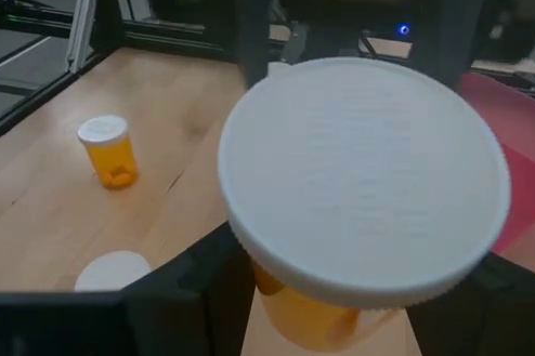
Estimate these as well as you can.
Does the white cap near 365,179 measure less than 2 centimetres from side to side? No
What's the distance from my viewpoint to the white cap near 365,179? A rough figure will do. 5 centimetres
